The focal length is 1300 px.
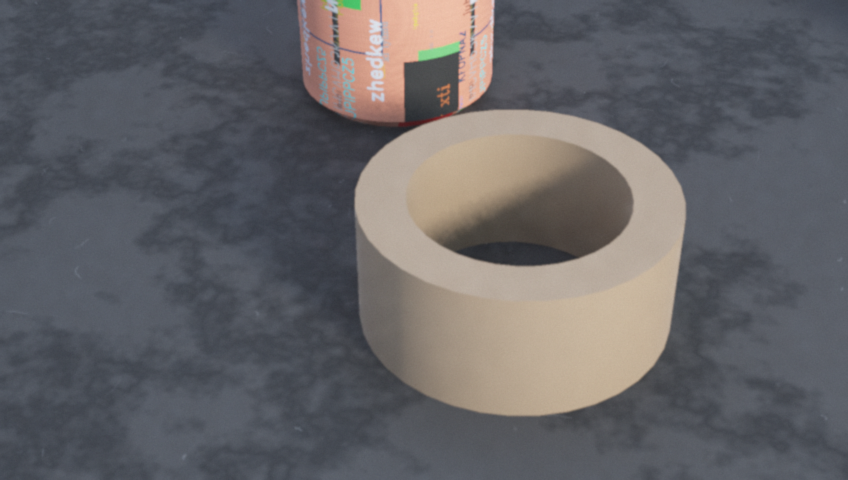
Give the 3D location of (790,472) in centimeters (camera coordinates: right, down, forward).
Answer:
(11.3, 7.1, 40.0)

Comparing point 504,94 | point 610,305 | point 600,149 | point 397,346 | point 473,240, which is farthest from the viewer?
point 504,94

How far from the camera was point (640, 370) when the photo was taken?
1.414 ft

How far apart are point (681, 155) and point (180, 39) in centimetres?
24.5

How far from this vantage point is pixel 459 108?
558mm

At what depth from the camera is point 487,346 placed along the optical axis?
404 millimetres

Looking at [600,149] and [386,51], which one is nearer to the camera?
[600,149]

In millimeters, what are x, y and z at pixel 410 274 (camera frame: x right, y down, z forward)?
(-4, 11, 402)

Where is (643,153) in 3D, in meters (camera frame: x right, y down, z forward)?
(0.077, -0.030, 0.455)

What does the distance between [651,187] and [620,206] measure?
0.055 ft

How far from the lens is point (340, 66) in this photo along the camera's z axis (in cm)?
54.2

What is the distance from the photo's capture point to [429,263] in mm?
406

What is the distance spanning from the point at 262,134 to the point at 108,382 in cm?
15.7

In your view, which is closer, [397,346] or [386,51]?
[397,346]

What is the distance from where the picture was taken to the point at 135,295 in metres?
0.470

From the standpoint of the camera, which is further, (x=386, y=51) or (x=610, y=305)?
(x=386, y=51)

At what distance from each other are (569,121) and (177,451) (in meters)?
0.181

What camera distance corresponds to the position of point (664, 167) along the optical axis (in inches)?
17.63

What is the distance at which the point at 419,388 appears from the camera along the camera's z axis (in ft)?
1.406

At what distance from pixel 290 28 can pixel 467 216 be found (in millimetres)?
193

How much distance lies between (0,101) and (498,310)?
29.1cm

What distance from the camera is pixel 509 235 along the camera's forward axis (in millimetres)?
492

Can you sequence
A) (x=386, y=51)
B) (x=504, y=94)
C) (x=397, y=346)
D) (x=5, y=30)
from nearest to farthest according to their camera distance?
1. (x=397, y=346)
2. (x=386, y=51)
3. (x=504, y=94)
4. (x=5, y=30)
